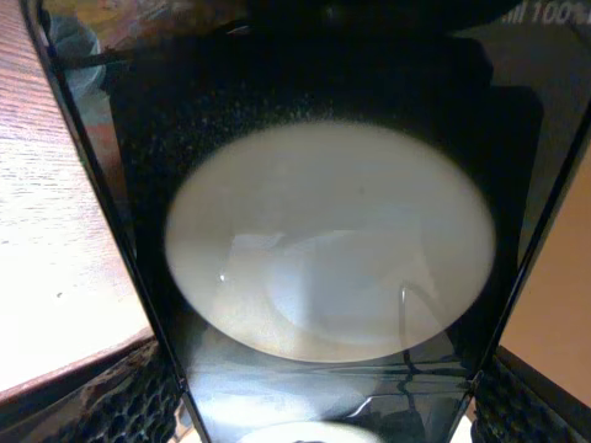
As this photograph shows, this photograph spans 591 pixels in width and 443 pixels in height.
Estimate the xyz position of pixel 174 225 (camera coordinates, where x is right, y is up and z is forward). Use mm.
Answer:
(-23, -1, 78)

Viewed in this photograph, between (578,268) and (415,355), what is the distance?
0.829m

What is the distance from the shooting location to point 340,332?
3.45 inches

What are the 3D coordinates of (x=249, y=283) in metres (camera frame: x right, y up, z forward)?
(-0.009, -0.013, 0.083)

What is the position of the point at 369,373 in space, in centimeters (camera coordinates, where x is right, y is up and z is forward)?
(1.8, -3.7, 9.5)

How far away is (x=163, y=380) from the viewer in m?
0.087

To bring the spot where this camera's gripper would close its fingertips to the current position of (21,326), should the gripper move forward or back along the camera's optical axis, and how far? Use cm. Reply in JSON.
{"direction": "forward", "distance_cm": 13.8}

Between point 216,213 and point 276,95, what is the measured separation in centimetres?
2.4

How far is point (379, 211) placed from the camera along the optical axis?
72 millimetres

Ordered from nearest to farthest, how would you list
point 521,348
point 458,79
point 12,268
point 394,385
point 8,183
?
point 458,79, point 394,385, point 8,183, point 12,268, point 521,348

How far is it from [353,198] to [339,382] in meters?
0.052

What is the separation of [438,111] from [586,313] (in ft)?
2.862

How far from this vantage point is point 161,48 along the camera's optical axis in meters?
0.063

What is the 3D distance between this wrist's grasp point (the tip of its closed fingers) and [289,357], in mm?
10

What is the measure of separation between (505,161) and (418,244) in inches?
0.84

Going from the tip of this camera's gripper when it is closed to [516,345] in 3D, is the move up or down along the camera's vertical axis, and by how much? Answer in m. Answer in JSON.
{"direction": "down", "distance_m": 0.223}

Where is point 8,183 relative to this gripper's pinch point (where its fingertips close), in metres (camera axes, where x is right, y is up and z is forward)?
(-0.114, 0.048, 0.062)

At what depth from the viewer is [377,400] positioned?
10.3cm

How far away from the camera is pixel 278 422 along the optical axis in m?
0.112

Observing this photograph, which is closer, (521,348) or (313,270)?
(313,270)

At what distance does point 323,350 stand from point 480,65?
0.219 ft

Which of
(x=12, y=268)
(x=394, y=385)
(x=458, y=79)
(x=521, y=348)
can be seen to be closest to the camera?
(x=458, y=79)

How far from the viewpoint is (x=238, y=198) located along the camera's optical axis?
0.241 feet

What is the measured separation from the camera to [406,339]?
0.087 meters

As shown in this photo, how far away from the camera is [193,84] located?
0.213 ft

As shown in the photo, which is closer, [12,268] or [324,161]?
[324,161]
